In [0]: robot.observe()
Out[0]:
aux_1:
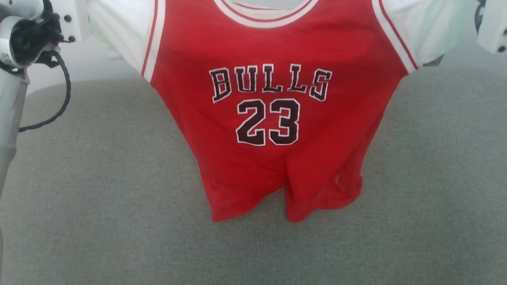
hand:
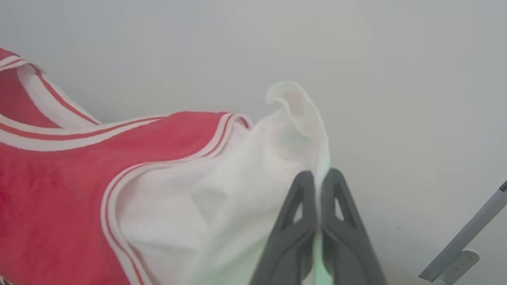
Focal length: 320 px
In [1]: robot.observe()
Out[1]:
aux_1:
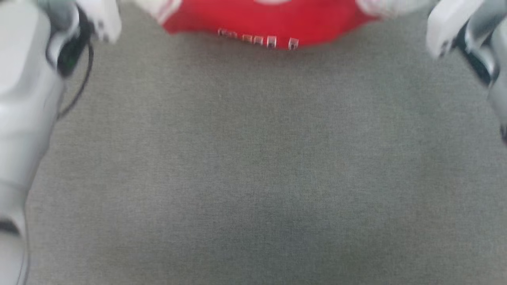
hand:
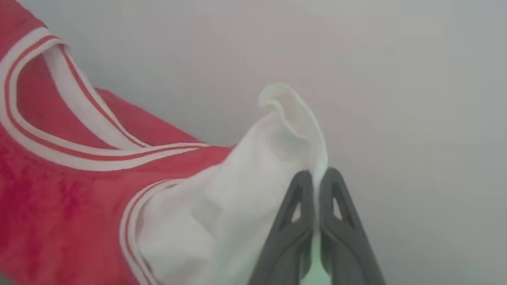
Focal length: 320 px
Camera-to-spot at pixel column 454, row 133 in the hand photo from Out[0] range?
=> That's 18.5 inches.
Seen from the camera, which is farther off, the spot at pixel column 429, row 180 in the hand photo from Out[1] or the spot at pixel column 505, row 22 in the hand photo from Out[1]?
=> The spot at pixel column 429, row 180 in the hand photo from Out[1] is further away.
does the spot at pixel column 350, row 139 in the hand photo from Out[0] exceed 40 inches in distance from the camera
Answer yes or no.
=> No
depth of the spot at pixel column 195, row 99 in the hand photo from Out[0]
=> Roughly 25.4 inches from the viewpoint.
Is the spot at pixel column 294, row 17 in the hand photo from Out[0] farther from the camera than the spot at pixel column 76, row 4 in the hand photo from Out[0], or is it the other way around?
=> The spot at pixel column 76, row 4 in the hand photo from Out[0] is further away.
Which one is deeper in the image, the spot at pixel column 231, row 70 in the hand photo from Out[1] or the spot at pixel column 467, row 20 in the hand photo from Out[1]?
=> The spot at pixel column 231, row 70 in the hand photo from Out[1] lies farther out.
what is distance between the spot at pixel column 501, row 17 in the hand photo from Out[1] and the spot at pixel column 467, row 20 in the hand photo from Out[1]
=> My estimate is 1.1 inches.
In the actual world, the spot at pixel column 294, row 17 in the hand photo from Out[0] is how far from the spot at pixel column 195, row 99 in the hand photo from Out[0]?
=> Straight line: 10.5 inches.
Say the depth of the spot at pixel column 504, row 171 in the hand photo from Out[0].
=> 19.0 inches.
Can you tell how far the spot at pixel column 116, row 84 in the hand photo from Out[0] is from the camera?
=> Around 27.9 inches.
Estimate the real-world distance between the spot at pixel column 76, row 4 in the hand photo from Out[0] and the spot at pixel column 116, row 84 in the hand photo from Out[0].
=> Around 6.3 inches, point to point.
